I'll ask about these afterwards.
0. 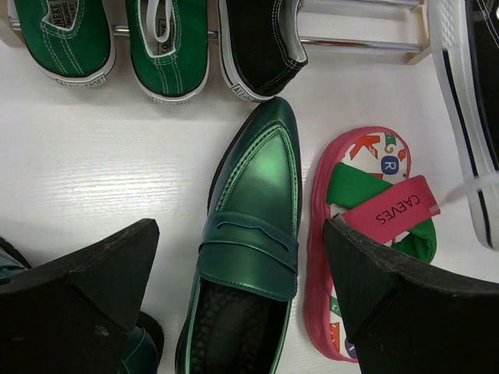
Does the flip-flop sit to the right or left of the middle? right
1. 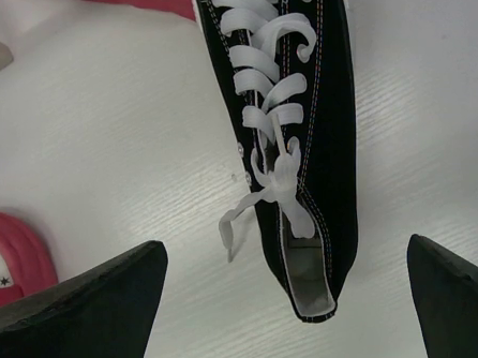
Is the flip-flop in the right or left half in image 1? left
